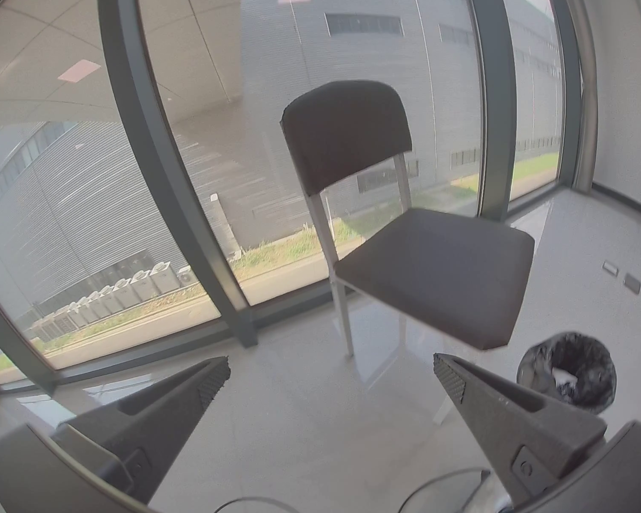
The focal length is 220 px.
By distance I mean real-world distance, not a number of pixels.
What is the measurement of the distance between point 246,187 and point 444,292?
2.293 ft

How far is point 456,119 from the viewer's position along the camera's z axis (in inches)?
33.32

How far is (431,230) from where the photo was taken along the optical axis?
0.50m

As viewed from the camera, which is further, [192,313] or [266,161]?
[192,313]

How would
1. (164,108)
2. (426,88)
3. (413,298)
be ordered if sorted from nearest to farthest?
1. (413,298)
2. (164,108)
3. (426,88)

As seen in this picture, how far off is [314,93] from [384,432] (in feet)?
2.81

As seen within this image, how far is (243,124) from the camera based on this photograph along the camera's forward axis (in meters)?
0.64

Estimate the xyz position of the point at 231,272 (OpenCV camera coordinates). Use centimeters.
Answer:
(-36.4, 6.5, 86.2)

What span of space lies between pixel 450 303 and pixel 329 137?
0.38 meters

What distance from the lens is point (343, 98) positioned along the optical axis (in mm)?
397

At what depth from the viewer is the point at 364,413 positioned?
1.865 feet

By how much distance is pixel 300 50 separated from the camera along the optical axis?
1.878 feet

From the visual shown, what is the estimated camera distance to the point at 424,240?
0.47m

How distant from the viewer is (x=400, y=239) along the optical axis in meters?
0.50

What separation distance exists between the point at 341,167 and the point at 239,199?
46.8 centimetres

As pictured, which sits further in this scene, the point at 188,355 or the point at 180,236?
the point at 188,355

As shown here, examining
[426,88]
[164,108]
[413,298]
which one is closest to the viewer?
[413,298]

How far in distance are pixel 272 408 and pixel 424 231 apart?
0.71 m

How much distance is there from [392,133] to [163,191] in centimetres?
63.9

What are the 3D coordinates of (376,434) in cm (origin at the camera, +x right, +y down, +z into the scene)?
(15.6, 50.5, 50.8)

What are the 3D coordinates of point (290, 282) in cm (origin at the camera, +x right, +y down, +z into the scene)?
(-13.8, 11.7, 99.5)

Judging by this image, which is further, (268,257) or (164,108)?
(268,257)

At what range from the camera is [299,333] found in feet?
2.86
